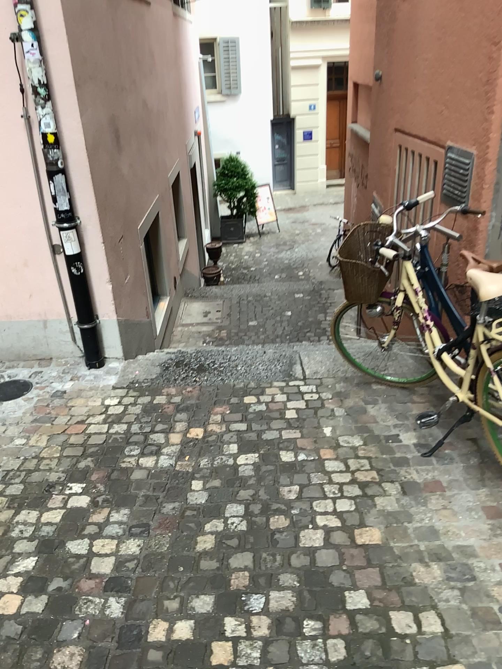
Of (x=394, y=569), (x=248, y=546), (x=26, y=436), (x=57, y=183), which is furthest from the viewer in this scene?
(x=57, y=183)

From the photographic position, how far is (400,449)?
109 inches

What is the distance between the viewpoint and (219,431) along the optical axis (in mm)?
3074

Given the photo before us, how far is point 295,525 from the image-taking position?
2.31 metres

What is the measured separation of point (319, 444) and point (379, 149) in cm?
285

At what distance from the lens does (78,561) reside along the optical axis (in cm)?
216

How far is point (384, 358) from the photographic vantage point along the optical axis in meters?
3.68

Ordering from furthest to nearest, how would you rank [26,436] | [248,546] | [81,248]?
[81,248] > [26,436] > [248,546]

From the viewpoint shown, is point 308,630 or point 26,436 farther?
point 26,436

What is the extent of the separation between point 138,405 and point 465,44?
280 centimetres

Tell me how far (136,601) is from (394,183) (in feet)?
11.6

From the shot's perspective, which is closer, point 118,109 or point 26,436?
point 26,436

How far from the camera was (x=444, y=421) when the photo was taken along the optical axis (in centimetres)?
285

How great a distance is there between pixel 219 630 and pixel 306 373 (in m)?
2.01

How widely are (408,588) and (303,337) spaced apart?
278 centimetres

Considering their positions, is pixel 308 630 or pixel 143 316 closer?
pixel 308 630

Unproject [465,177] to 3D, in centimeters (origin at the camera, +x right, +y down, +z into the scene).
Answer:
(125, -87, 324)

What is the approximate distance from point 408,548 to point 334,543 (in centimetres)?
28

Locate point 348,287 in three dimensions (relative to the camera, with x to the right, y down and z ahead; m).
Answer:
(0.51, -0.21, 2.91)

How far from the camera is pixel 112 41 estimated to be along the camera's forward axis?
149 inches

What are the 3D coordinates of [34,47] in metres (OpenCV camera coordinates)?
(-1.18, -1.53, 3.03)

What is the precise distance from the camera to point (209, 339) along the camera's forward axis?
183 inches

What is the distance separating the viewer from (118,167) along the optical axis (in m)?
4.00
